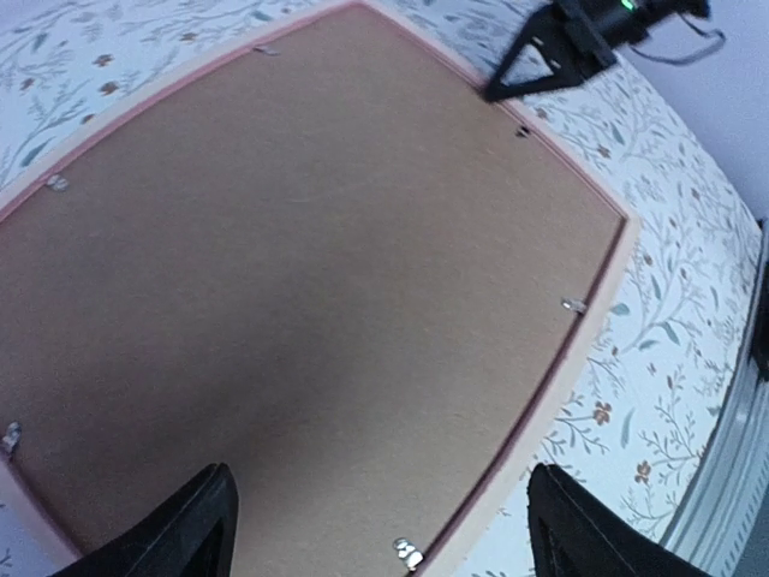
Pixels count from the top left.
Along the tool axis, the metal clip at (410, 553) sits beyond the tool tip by 36 millimeters.
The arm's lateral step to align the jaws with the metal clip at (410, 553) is 14 millimeters to the right.
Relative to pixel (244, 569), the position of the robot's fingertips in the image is higher.
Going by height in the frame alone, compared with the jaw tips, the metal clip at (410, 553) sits lower.
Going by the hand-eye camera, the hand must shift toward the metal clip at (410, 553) down.
